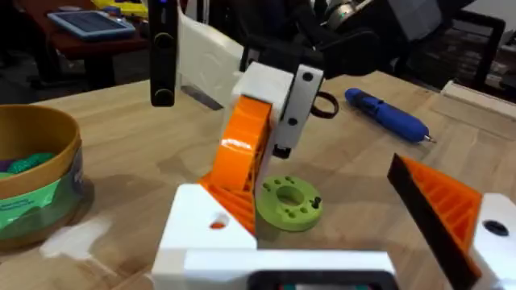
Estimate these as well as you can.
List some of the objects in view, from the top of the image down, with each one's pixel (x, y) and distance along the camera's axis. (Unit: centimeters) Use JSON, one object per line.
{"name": "blue tablet", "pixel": [87, 25], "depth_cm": 93.5}
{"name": "blue electric screwdriver", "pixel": [402, 123], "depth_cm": 58.9}
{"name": "orange round container", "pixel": [26, 130], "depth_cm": 32.5}
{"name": "green round plastic disc", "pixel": [287, 203], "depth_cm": 39.3}

